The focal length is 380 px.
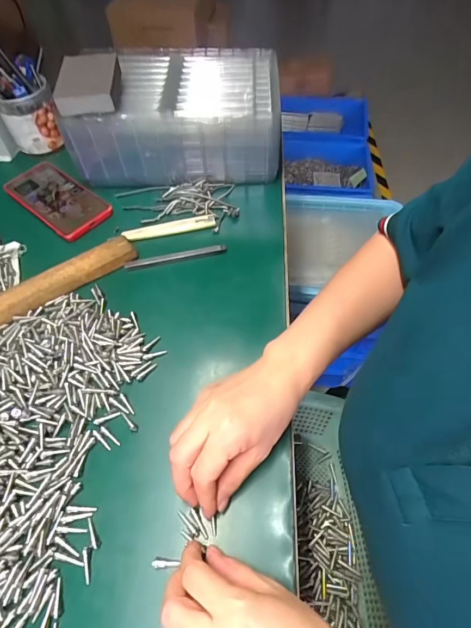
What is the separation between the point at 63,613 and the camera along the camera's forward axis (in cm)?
27.3

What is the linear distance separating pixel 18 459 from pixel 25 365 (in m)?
0.091

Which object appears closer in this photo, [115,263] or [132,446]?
[132,446]

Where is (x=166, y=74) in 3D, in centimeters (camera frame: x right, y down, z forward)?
(-9.2, -31.8, 50.4)

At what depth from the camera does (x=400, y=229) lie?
0.345 meters

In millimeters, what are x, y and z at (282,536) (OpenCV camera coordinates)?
(36, 174, 295)

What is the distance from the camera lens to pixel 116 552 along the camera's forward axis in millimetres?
298

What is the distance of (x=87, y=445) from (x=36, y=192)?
0.367m

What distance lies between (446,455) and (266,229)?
15.99 inches

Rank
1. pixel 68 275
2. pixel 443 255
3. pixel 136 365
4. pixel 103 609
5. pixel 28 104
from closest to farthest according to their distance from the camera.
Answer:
1. pixel 443 255
2. pixel 103 609
3. pixel 136 365
4. pixel 68 275
5. pixel 28 104

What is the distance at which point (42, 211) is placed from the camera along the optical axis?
19.94 inches

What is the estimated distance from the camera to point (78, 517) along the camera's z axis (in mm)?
307

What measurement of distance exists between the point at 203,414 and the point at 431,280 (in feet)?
0.622

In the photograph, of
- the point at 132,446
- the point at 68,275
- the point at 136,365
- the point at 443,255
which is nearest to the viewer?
the point at 443,255

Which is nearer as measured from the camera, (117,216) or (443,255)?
(443,255)

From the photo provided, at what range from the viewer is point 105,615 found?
27.6 cm

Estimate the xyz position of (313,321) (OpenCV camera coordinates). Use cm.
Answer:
(7.1, 0.7, 34.8)

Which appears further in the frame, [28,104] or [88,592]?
[28,104]

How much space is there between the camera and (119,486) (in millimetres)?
322

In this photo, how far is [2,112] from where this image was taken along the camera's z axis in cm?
52.1

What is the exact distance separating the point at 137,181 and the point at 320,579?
0.528 meters

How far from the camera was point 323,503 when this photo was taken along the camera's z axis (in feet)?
1.418

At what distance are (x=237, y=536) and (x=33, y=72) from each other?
632mm
